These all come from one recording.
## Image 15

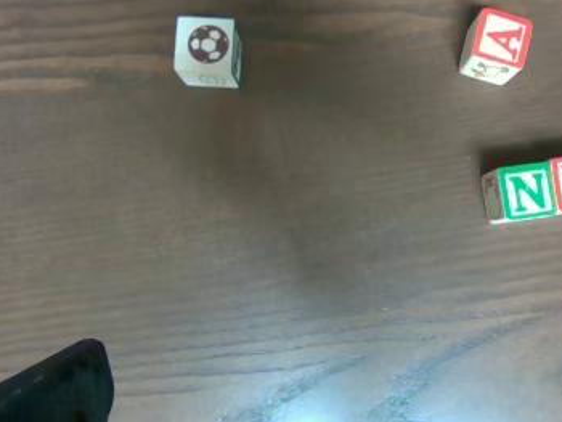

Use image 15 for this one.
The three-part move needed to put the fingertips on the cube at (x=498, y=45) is eight centimetres right, two centimetres up and twenty-two centimetres forward.
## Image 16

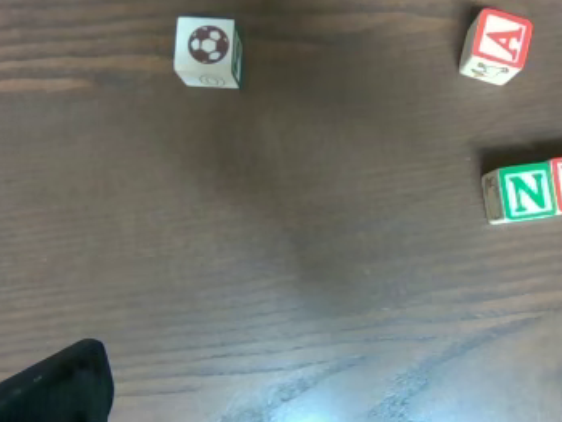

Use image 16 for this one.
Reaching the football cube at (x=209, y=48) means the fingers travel eight centimetres left, two centimetres up and twenty-one centimetres forward.
